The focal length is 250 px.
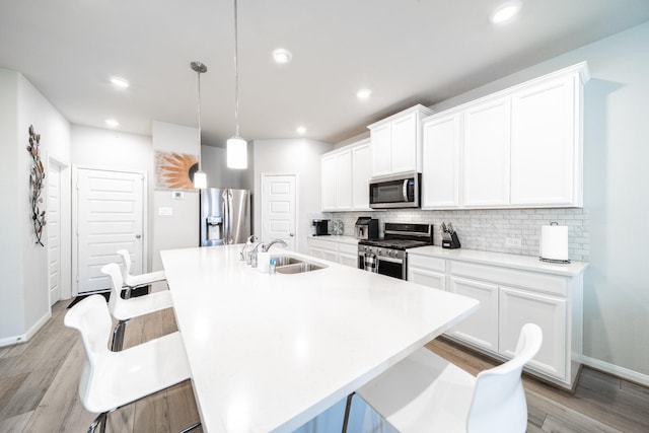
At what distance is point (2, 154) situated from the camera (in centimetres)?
240

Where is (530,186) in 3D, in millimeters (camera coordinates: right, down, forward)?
(1775, -262, 2152)

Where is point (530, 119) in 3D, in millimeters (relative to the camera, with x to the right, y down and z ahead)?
(1766, -833, 2141)

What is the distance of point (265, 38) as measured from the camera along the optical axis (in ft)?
6.57

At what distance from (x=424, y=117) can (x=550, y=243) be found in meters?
1.86

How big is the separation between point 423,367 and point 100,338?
1474 mm

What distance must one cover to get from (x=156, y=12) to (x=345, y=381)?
249cm

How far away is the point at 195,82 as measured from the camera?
270 cm

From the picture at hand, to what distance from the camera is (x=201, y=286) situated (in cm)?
151

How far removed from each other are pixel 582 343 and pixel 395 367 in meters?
2.16

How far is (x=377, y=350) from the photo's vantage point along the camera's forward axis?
81 cm

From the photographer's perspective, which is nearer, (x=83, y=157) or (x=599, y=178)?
(x=599, y=178)

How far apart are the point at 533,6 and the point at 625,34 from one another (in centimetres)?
96

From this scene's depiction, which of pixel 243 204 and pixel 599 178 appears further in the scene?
pixel 243 204

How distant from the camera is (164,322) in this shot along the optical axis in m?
2.97

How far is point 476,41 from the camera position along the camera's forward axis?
6.65 feet

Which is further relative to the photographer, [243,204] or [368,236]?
[243,204]

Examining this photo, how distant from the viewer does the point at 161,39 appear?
6.61 ft

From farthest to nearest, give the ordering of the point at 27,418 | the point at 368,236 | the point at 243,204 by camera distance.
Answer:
the point at 243,204 > the point at 368,236 > the point at 27,418

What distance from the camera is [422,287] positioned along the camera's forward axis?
146 cm

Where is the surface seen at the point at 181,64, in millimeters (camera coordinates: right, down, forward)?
(-1359, -1441, 2369)

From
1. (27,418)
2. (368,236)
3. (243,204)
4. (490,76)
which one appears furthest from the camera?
(243,204)

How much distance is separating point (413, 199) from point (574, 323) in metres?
1.71
